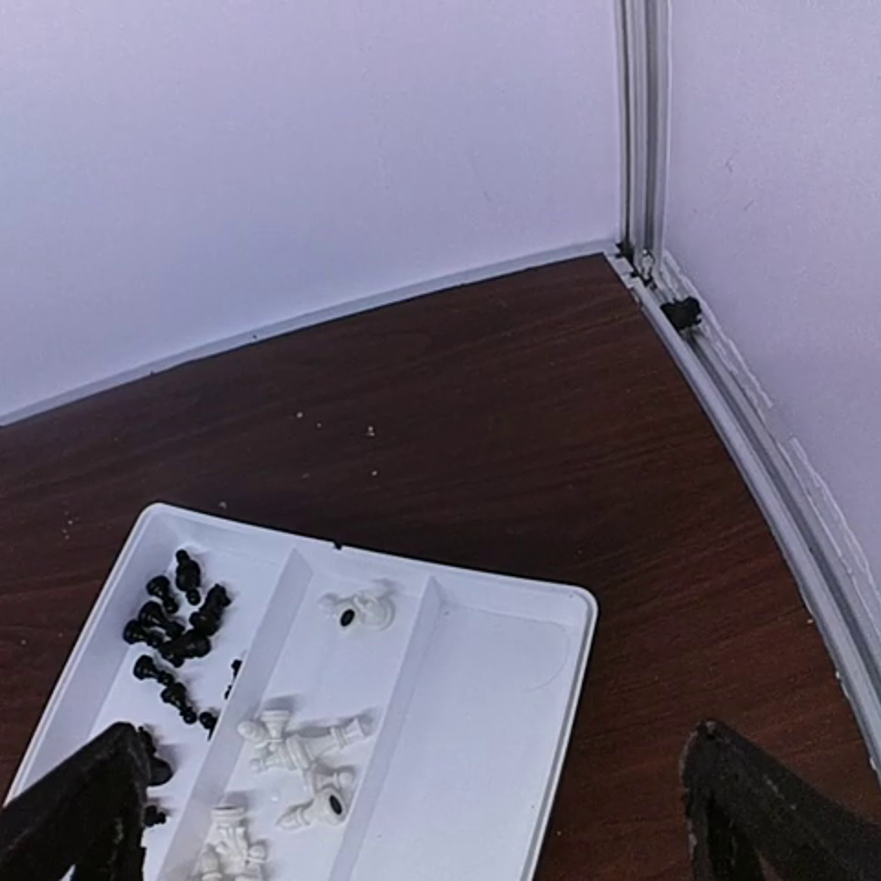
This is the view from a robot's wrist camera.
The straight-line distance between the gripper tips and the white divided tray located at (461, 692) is 22.1 centimetres.
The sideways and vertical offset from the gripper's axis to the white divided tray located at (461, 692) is 2.5 centimetres to the right and 15.2 centimetres down.
